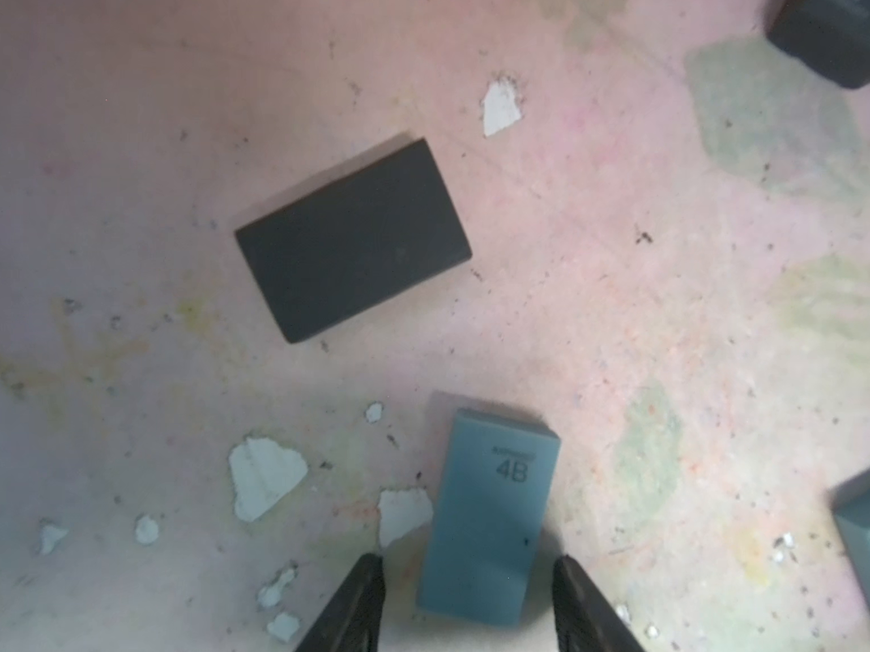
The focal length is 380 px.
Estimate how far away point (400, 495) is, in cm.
9.1
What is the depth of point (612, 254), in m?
0.09
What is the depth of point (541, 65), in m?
0.08
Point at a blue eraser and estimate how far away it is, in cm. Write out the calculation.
Pixel: (502, 454)
Opposite edges: (467, 619), (509, 420)
Span in the image = sqrt((509 - 467)^2 + (619 - 420)^2) = 203 px
Real span ≈ 4.3 cm
Distance = focal length * real span / span in the image = 380 * 4.3 / 203 = 8.0 cm
